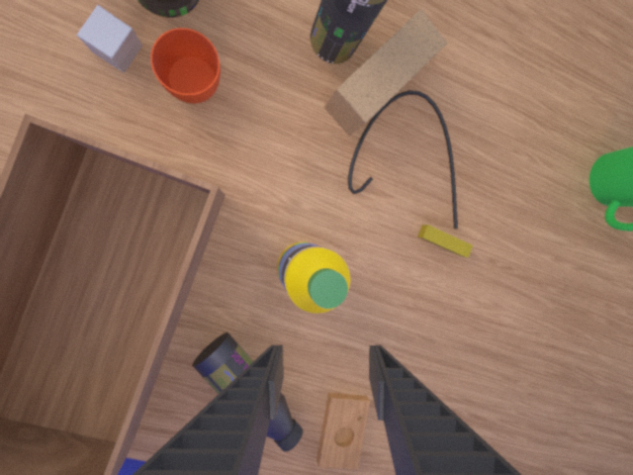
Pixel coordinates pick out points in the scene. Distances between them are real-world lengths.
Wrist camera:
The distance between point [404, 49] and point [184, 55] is 22.2 centimeters.
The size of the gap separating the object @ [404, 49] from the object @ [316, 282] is 12.9 centimeters.
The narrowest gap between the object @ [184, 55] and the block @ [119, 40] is 2.7 centimeters.
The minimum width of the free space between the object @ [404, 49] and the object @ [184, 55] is 11.1 centimeters.
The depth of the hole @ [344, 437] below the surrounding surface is 0.8 centimeters.
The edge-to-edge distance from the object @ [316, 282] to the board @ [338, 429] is 12.3 centimeters.
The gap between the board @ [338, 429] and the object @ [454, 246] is 20.0 centimeters.
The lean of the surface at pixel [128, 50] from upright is 0°.
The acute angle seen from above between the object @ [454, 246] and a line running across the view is 23°.
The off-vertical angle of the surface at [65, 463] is 0°.
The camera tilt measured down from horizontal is 78°.
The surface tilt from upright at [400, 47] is 90°.
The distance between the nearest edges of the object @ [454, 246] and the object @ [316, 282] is 11.5 centimeters.
